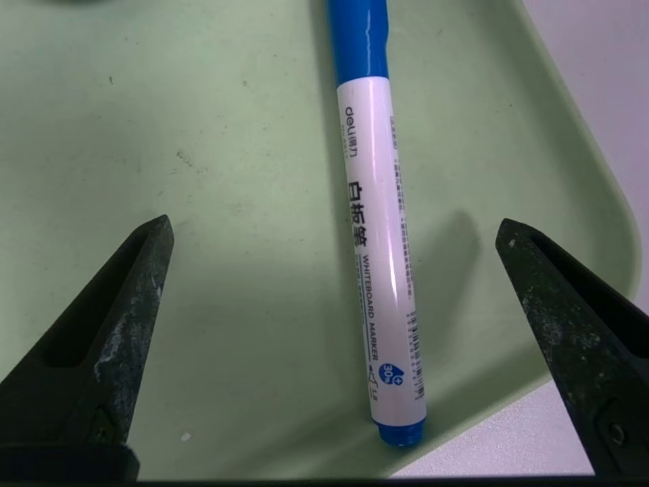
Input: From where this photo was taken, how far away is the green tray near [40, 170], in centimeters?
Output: About 12.9 cm from the camera.
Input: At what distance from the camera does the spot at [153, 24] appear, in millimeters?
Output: Its depth is about 130 mm.
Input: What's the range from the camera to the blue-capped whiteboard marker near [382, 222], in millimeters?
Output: 123 mm, roughly.
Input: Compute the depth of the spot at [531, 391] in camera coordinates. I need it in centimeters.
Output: It's about 14.0 cm away.
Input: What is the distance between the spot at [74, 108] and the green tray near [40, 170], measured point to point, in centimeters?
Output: Approximately 2.2 cm.
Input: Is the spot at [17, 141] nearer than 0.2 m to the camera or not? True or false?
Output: true
